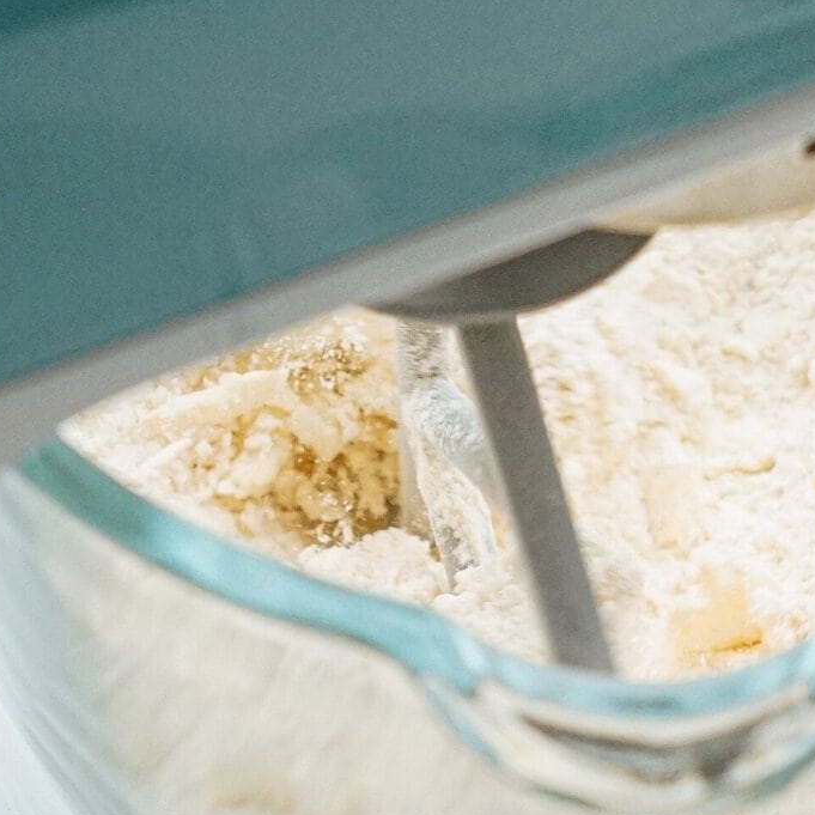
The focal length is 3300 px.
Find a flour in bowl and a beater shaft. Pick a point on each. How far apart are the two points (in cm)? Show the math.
Flour in bowl: at (710, 564), depth ≈ 55.2 cm
Beater shaft: at (535, 491), depth ≈ 47.7 cm
Offset across the image ≈ 3.1 cm
Depth offset = 55.2 - 47.7 = 7.5 cm
Total distance = √(offset across the image² + depth offset²) = √(3.1² + 7.5²) = 8.1 cm
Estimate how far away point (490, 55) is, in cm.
35.8
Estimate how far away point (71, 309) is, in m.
0.36
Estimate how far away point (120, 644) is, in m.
0.44
